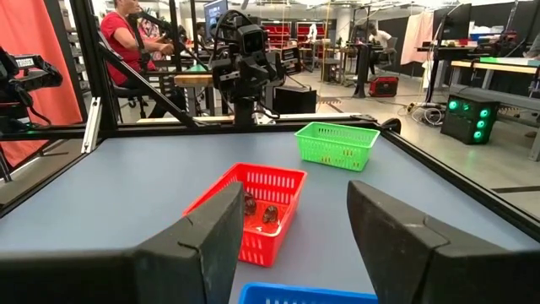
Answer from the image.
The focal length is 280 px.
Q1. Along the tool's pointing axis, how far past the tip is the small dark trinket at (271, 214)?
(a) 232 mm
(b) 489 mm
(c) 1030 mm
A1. a

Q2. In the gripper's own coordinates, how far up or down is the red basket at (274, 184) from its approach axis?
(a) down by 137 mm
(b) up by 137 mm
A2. a

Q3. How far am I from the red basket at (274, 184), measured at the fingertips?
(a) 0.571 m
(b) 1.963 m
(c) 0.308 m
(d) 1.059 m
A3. c

